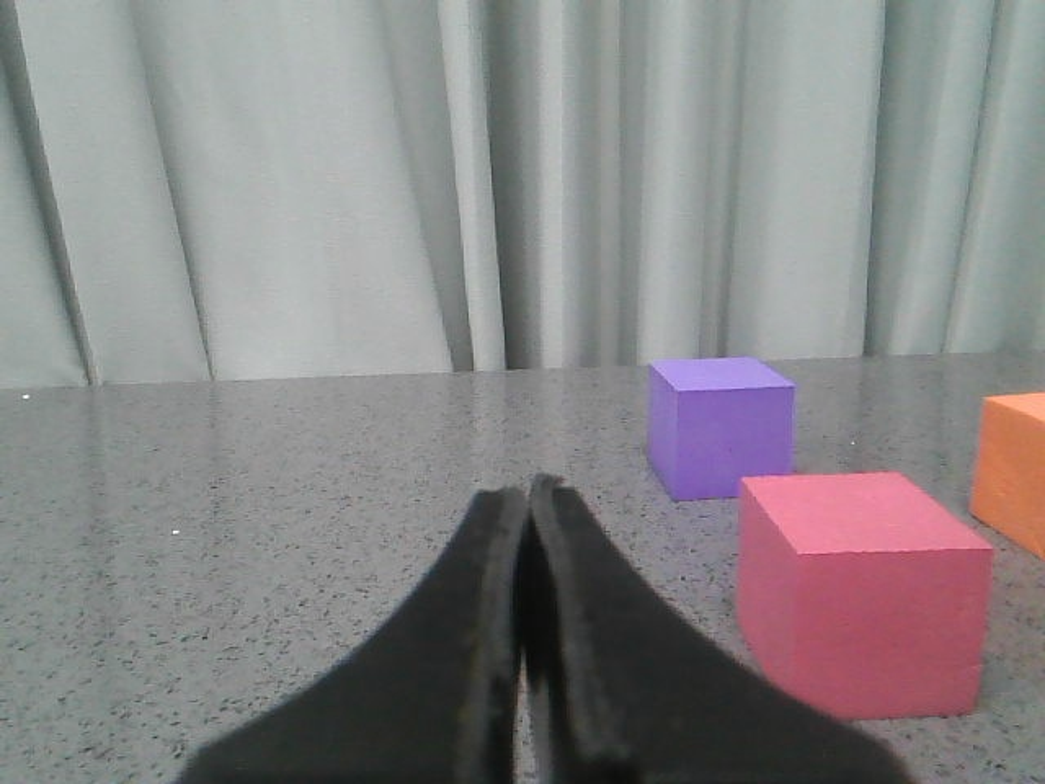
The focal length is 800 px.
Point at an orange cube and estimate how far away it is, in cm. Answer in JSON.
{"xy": [1016, 471], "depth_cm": 36.2}
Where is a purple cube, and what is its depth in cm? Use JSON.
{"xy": [719, 425], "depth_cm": 40.6}
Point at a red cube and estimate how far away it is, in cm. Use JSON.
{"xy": [861, 593], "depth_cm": 24.4}
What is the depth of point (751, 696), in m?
0.066
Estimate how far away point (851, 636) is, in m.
0.248
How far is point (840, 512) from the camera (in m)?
0.267
